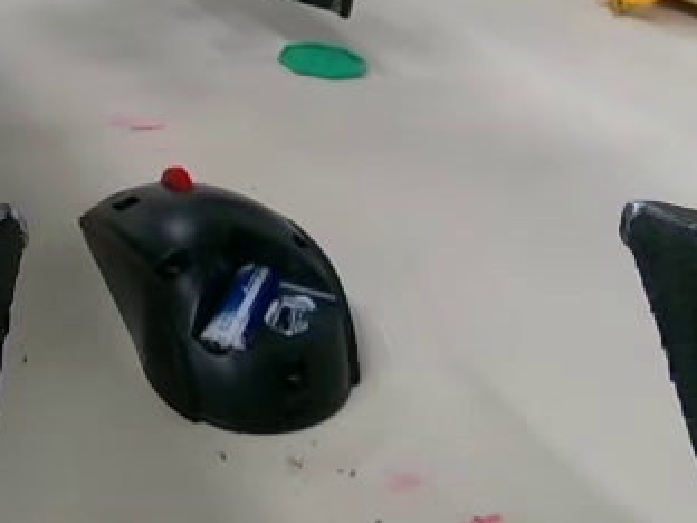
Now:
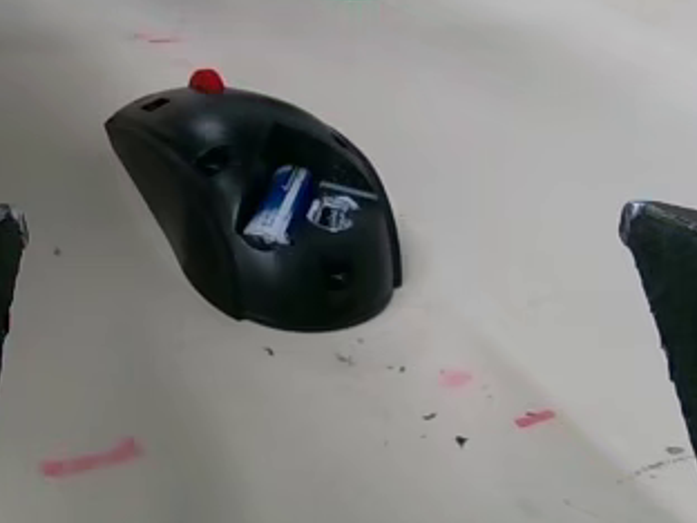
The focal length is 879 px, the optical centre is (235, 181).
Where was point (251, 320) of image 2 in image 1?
[207, 423]
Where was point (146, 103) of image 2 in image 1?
[118, 201]
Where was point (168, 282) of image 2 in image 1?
[131, 384]
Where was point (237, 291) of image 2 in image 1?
[194, 394]
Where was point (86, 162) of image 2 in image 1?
[59, 259]
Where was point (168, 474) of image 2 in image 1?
out of view
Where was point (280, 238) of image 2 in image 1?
[235, 342]
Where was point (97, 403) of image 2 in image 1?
[49, 513]
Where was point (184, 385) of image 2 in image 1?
[136, 493]
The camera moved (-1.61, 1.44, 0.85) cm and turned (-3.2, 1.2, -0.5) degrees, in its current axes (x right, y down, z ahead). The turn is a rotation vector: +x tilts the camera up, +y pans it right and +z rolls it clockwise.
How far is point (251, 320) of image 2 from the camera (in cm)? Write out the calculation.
In image 1: (207, 423)
Lens distortion: small
With the camera's turn undone = (207, 423) rotated by (3.2, -1.2, 0.5) degrees = (187, 371)
Disparity in x = 187 - 251 = -64 px
Pixels from centre = 187 - 235 = -48 px
Depth = (focal length × move right - pixels from centre × move ahead) / disparity = (879 × (-1.61) - (-48) × 0.85) / (-64) = (-1415.19 - (-40.8)) / (-64) = -1374.39 / (-64) = 21.5 cm
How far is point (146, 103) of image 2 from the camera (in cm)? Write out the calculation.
In image 1: (118, 201)
Lens distortion: small
With the camera's turn undone = (118, 201) rotated by (3.2, -1.2, 0.5) degrees = (99, 151)
Disparity in y = 151 - 103 = 48 px
Pixels from centre = 151 - 181 = -30 px
Depth = (focal length × move down - pixels from centre × move ahead) / disparity = (879 × 1.44 - (-30) × 0.85) / 48 = (1265.76 - (-25.5)) / 48 = 1291.26 / 48 = 26.9 cm
